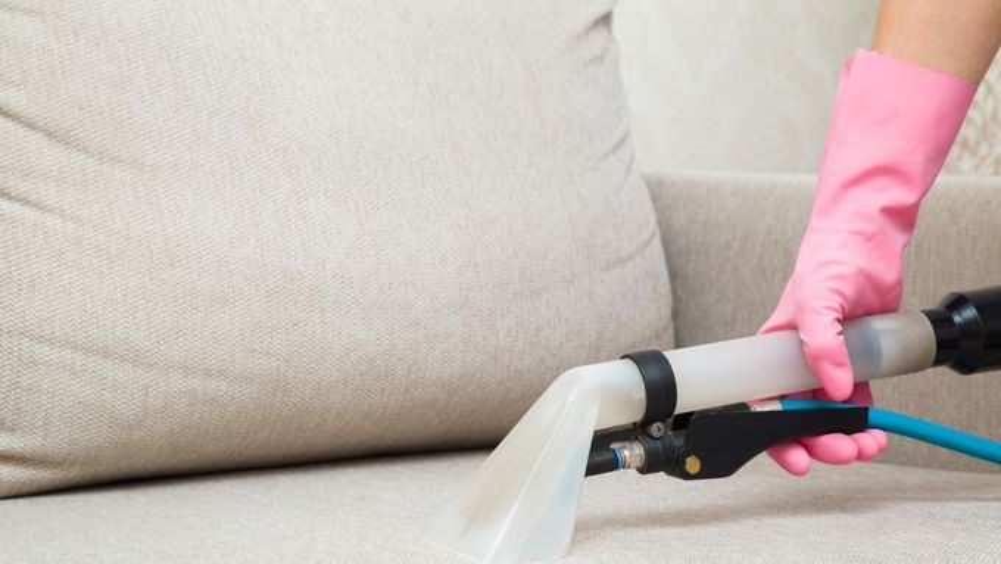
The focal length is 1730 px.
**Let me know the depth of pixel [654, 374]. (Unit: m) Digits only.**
1.021

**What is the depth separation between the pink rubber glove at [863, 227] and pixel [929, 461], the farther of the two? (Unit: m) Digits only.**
0.187

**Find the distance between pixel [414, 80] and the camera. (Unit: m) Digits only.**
1.238

